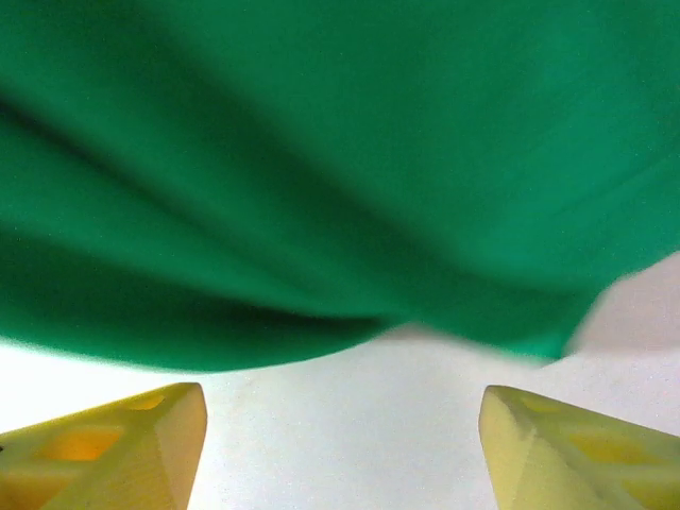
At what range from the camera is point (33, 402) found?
0.16 metres

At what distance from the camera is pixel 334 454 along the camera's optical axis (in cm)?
14.8

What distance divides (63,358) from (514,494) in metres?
0.16

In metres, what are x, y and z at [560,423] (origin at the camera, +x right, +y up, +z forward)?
(0.039, -0.029, 0.072)

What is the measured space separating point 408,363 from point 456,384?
18 mm

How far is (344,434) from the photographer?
5.88 inches

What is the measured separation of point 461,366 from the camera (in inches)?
5.94

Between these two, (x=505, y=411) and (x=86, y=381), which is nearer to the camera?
(x=505, y=411)

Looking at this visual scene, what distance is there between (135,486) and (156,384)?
100 millimetres

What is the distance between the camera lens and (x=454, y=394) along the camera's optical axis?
0.15m

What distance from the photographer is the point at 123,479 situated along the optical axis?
61mm

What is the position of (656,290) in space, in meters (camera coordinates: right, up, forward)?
(0.116, -0.013, 0.151)

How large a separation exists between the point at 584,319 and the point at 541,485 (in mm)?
101

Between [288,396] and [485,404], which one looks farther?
[288,396]

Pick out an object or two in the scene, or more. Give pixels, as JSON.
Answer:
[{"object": "blurred green cloth", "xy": [318, 160]}]

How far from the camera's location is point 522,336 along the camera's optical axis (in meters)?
0.15

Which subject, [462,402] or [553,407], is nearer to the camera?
[553,407]

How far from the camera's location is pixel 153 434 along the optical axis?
0.07m
